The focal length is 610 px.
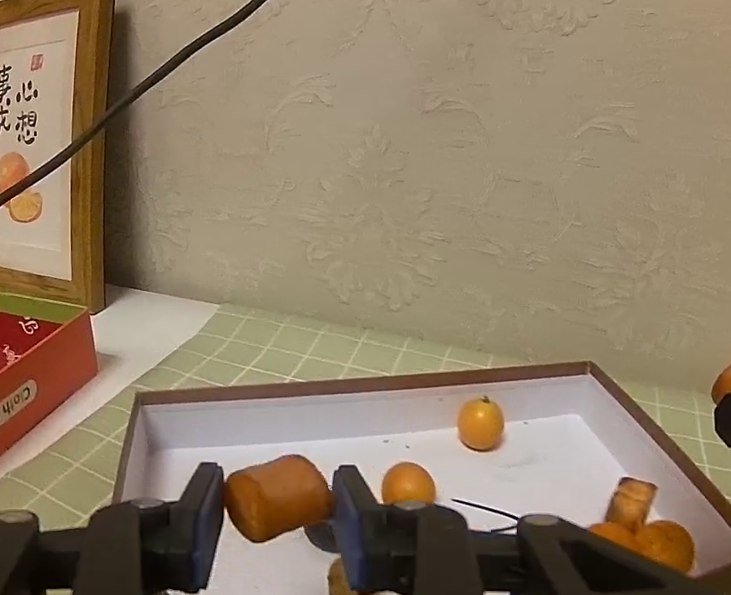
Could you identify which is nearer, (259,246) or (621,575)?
(621,575)

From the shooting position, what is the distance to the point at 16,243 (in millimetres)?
596

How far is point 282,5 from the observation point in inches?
19.80

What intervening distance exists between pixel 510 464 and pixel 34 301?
404mm

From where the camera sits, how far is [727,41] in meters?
0.400

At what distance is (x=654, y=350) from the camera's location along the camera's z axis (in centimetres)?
50.9

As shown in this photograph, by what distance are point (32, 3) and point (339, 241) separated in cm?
42.0

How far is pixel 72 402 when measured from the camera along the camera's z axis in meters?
0.428

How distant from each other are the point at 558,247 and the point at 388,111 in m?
0.187

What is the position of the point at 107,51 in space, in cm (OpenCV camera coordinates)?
(-24.5, -24.6, 52.4)

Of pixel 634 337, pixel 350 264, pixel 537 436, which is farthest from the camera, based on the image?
pixel 350 264

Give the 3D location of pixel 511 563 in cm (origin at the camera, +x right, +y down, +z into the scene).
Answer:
(2.6, 4.4, 9.5)

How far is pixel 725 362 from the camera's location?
19.27 inches

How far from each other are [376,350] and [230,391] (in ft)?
0.568

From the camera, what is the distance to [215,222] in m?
0.603

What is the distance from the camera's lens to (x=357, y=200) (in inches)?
21.63

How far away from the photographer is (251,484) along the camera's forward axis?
14.1cm

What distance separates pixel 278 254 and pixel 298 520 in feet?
1.532

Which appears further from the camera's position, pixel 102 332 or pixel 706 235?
pixel 102 332

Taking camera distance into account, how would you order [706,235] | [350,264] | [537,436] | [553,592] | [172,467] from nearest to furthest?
[553,592] < [172,467] < [537,436] < [706,235] < [350,264]

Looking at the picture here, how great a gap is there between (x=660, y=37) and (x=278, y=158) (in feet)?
1.186

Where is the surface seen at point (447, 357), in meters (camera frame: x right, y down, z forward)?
(0.071, 0.051, 0.518)
